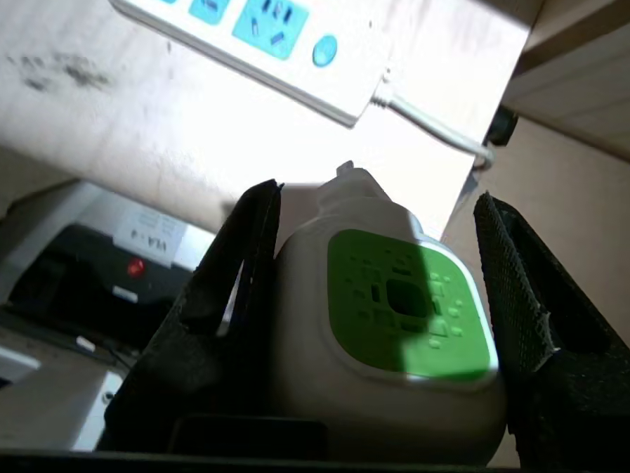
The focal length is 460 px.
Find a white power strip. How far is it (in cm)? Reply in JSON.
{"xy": [228, 10], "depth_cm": 24.9}
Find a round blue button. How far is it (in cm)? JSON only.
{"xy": [325, 48], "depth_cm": 25.8}
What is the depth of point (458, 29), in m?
0.299
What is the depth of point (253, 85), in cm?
28.2
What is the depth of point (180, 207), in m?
0.289
